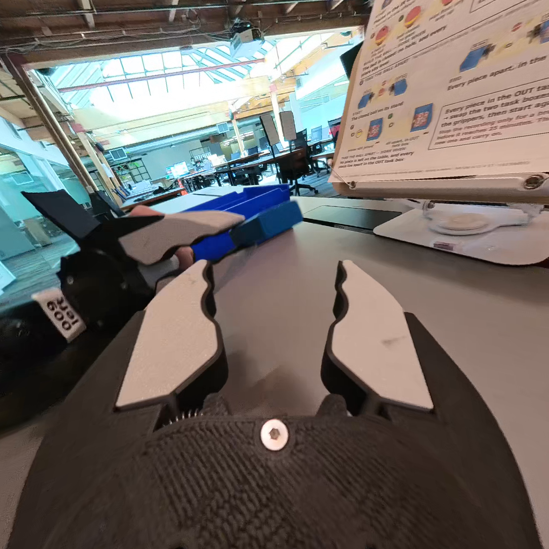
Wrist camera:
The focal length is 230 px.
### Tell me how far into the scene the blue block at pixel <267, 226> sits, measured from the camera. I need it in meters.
I'd say 0.135 meters.

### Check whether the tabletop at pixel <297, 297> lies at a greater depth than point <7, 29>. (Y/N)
N

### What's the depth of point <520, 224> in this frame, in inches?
It's 12.6 inches away.

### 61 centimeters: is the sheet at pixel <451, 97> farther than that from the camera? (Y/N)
N

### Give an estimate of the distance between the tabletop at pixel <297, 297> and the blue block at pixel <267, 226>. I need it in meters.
Somewhere around 0.195 meters.

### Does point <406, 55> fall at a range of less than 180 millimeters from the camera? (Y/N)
N

